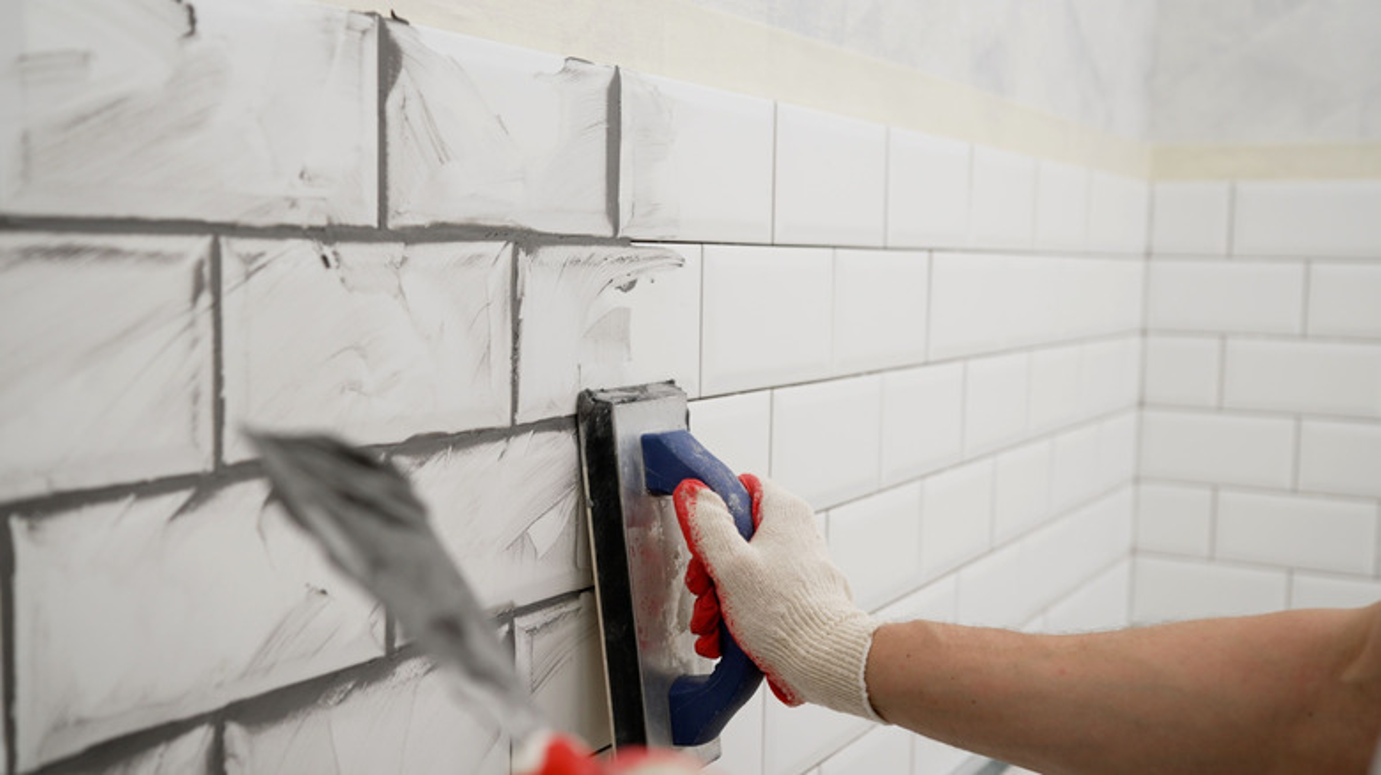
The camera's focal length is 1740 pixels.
**Tell me if the white knitted glove located at (x=776, y=597) is wider than 13 centimetres. Answer yes or no.**
no

**Tell me if the blue grout float located at (x=655, y=572) is wider than 4 centimetres. Answer yes or no.**
yes

**How far do you reckon the white knitted glove located at (x=776, y=597) is from the glove cuff located at (x=843, y=667)? Roughly is fine. Write numbers in words.**
seven centimetres

**What's the distance to the white knitted glove located at (x=776, y=597) from the camera position? Roughly is fine. Write numbers in words.**
one hundred three centimetres

**How far from the camera would you say the blue grout float located at (x=655, y=572) is? Roughly is fine. Write numbers in words.**
one hundred four centimetres

